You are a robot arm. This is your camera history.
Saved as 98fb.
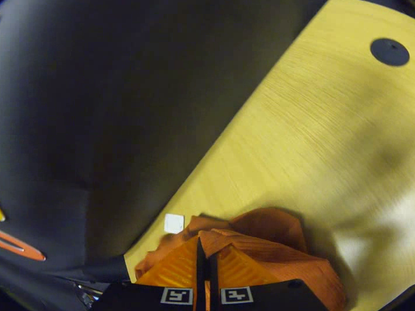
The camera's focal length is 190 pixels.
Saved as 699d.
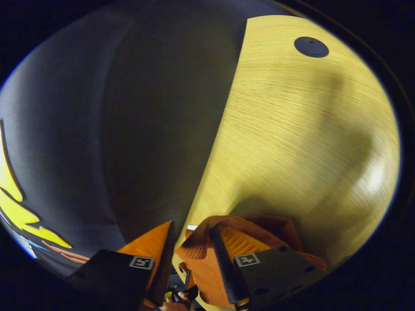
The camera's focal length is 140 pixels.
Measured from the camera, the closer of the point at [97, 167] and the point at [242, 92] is the point at [97, 167].
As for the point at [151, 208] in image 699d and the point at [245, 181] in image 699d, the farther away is the point at [151, 208] in image 699d.
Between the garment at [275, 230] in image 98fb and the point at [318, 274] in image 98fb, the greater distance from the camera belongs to the garment at [275, 230] in image 98fb.
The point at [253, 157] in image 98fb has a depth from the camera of 26.3 centimeters.
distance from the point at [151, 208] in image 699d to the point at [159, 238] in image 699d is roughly 19.1 centimeters
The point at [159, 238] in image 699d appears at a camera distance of 9.0 centimeters.
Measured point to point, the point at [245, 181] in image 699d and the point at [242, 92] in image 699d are 17.5 centimeters apart.
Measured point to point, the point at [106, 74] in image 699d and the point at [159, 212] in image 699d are 31.1 centimeters apart.
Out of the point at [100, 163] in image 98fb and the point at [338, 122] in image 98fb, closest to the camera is the point at [338, 122] in image 98fb.
